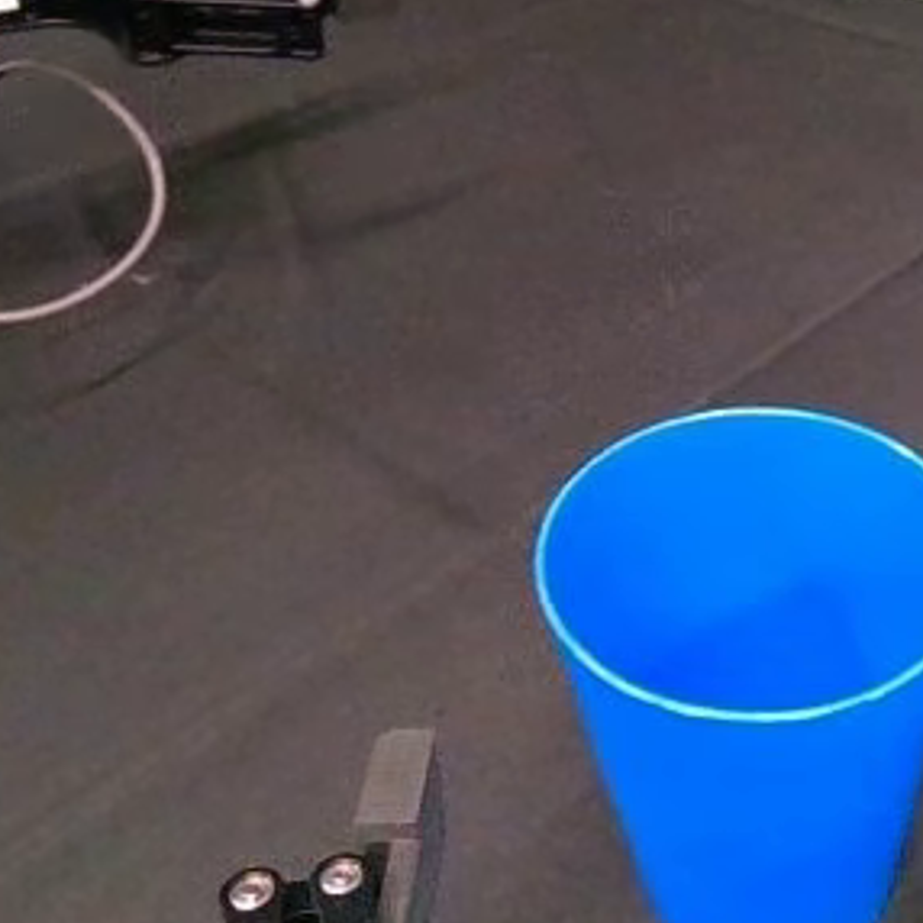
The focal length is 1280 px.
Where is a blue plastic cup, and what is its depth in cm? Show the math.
Position in the image: (756, 572)
Endpoints: (656, 909), (803, 414)
Apparent size = sqrt((803 - 656)^2 + (909 - 414)^2) = 516 px
Actual size ≈ 8.7 cm
Distance from the camera = focal length * actual size / apparent size = 1280 * 8.7 / 516 = 21.6 cm
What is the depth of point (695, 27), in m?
0.566
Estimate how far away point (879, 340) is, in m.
0.361
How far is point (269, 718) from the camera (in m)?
0.270
